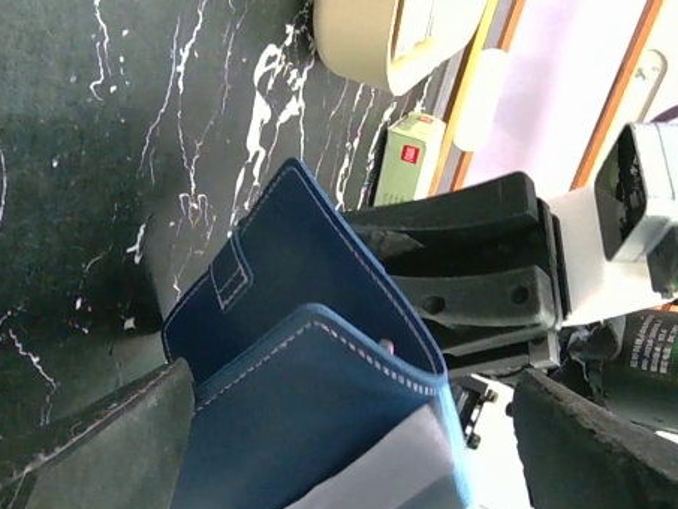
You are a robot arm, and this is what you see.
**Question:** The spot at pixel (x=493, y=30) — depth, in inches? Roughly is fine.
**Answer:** 26 inches

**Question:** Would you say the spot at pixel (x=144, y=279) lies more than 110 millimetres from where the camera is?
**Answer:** yep

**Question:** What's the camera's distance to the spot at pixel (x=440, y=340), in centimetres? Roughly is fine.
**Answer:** 24 centimetres

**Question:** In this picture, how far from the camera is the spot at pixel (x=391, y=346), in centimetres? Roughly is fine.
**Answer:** 16 centimetres

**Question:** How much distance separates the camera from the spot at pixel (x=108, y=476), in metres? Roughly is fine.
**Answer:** 0.10 metres

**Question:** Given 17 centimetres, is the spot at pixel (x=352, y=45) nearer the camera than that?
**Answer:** nope

